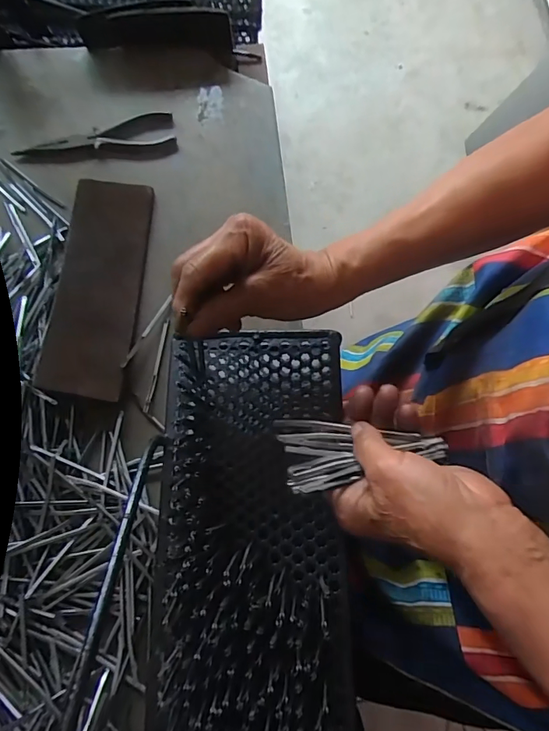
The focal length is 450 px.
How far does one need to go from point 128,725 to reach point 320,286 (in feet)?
1.335

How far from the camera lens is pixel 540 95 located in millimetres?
952

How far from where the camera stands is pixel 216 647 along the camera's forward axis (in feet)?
0.953

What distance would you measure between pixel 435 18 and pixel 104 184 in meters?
1.263

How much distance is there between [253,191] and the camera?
52.8 cm

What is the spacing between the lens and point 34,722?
14.38 inches

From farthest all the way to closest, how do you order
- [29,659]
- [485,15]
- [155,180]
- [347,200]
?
[485,15], [347,200], [155,180], [29,659]

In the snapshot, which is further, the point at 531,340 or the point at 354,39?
the point at 354,39

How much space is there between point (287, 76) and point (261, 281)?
1163 mm

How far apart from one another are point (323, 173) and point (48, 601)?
1.058 metres

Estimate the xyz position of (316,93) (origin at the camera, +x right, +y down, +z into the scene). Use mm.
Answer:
(111, -716, 1181)

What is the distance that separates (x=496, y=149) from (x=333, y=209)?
2.692 ft

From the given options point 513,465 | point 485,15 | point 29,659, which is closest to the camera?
point 513,465

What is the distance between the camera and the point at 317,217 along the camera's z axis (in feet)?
3.583

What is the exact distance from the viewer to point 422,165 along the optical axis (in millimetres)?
1100

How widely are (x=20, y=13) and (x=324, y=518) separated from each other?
29.33 inches

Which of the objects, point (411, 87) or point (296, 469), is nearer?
point (296, 469)

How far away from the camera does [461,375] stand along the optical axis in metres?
0.361

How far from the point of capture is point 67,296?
0.476 metres

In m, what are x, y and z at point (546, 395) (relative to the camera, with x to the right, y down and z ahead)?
(0.155, 0.017, 0.255)

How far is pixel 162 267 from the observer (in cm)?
50.7

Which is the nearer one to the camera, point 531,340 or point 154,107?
point 531,340

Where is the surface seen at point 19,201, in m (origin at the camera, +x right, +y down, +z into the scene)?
(-0.299, -0.192, 0.527)
